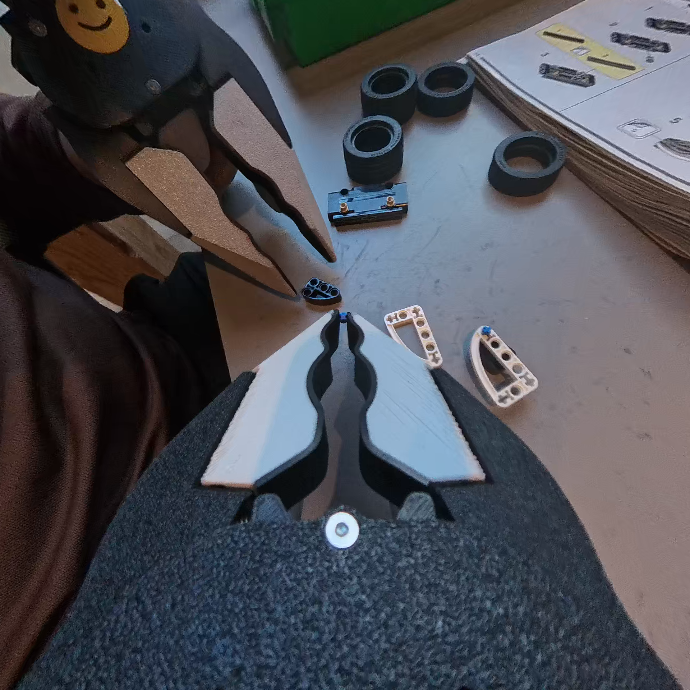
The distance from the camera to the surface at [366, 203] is 20.4 cm.
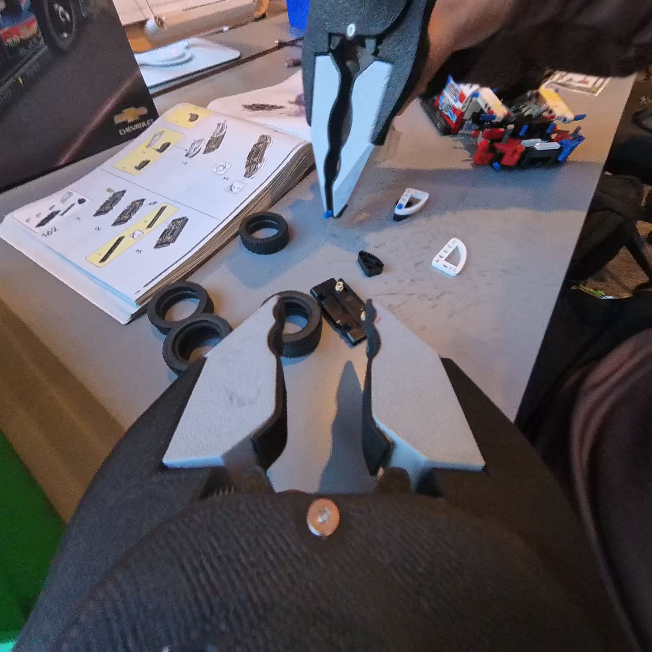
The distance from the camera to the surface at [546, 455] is 24.3 cm.
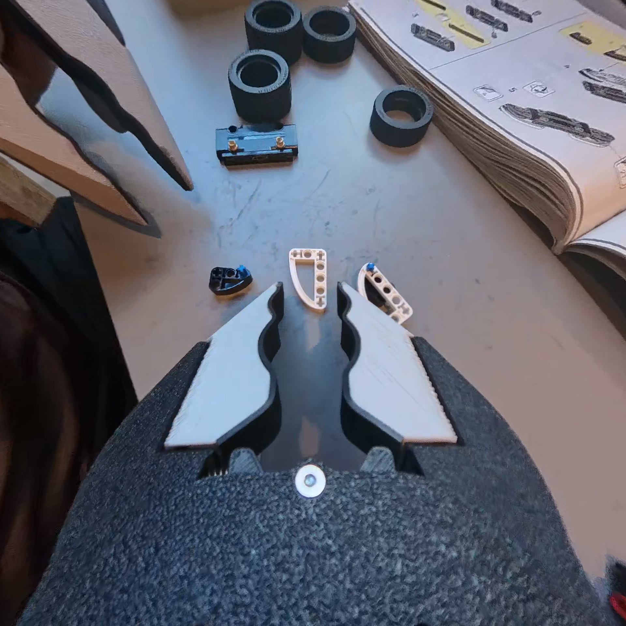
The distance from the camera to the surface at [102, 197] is 13.3 cm.
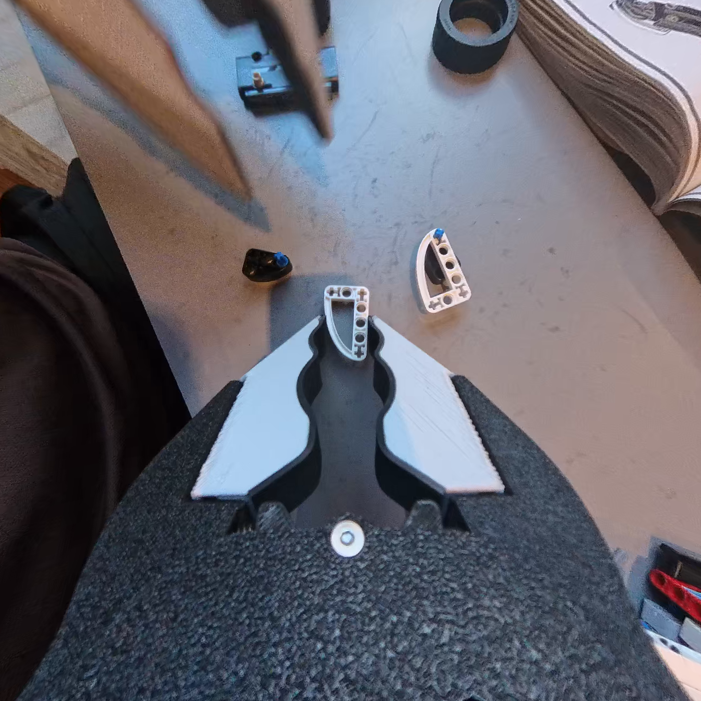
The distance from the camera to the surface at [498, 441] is 7.5 cm.
